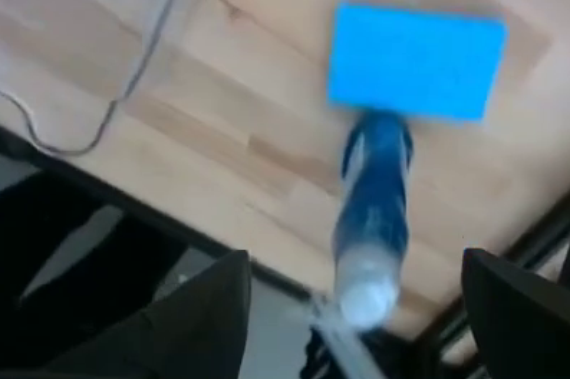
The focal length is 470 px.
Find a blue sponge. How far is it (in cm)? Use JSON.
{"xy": [414, 62], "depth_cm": 29.8}
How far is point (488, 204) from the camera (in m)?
0.358
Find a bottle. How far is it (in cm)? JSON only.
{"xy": [372, 228], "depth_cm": 22.7}
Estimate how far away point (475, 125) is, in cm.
32.7
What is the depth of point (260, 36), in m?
0.316
